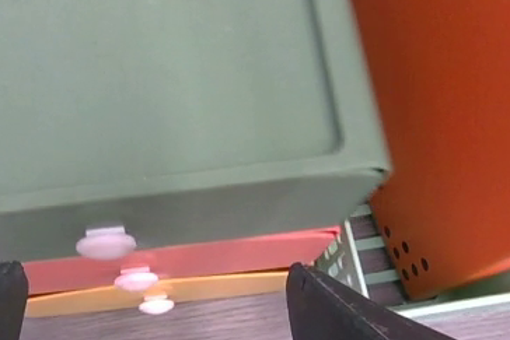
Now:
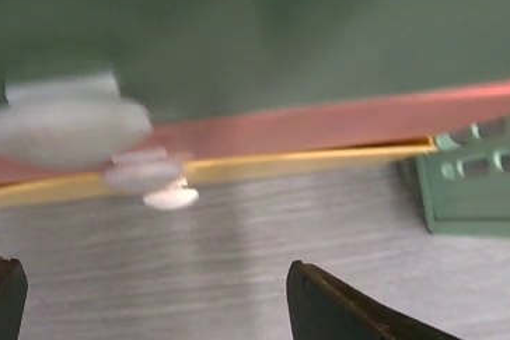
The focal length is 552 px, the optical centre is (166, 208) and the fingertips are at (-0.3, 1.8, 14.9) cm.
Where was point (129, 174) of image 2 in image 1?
[129, 278]
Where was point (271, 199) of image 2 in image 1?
[225, 313]
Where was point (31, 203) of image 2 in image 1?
[65, 313]
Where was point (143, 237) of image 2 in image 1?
[139, 338]
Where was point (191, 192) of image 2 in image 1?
[169, 302]
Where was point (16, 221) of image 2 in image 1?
[51, 327]
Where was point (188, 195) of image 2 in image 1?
[168, 304]
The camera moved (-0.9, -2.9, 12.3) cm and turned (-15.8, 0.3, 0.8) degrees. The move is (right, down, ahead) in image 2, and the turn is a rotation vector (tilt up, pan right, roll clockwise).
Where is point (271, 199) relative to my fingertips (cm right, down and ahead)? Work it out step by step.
Match in image 1: (225, 313)
Lens distortion: small
With the camera's turn undone = (225, 313) rotated by (15.8, -0.3, -0.8) degrees = (222, 159)
Parallax in x = 222 - 271 = -49 px
Pixels from centre = 222 - 166 = 56 px
Depth = (focal length * move right - pixels from centre * move ahead) / parallax = (552 * (-0.9) - 56 * 12.3) / (-49) = (-496.8 - 688.8) / (-49) = -1185.6 / (-49) = 24.2 cm
Right of the camera = (x - centre x) * depth / focal length = (271 - 166) * 24.2 / 552 = 4.6 cm
Down from the camera = (y - centre y) * depth / focal length = (199 - 208) * 24.2 / 552 = -0.4 cm
Offset = (right, down, depth) - fingertips = (4.6, -0.4, 24.2) - (-0.3, 1.8, 14.9) = (4.9, -2.2, 9.3) cm
Between the fingers? no
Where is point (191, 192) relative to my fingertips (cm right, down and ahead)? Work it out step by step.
Match in image 1: (169, 302)
Lens distortion: small
With the camera's turn undone = (169, 302) rotated by (15.8, -0.3, -0.8) degrees = (166, 149)
Parallax in y = 149 - 192 = -43 px
Pixels from centre = 149 - 208 = -59 px
Depth = (focal length * move down - pixels from centre * move ahead) / parallax = (552 * (-2.9) - (-59) * 12.3) / (-43) = (-1600.8 - (-725.7)) / (-43) = -875.1 / (-43) = 20.4 cm
Right of the camera = (x - centre x) * depth / focal length = (191 - 166) * 20.4 / 552 = 0.9 cm
Down from the camera = (y - centre y) * depth / focal length = (192 - 208) * 20.4 / 552 = -0.6 cm
Offset = (right, down, depth) - fingertips = (0.9, -0.6, 20.4) - (-0.3, 1.8, 14.9) = (1.2, -2.4, 5.5) cm
Between the fingers? no
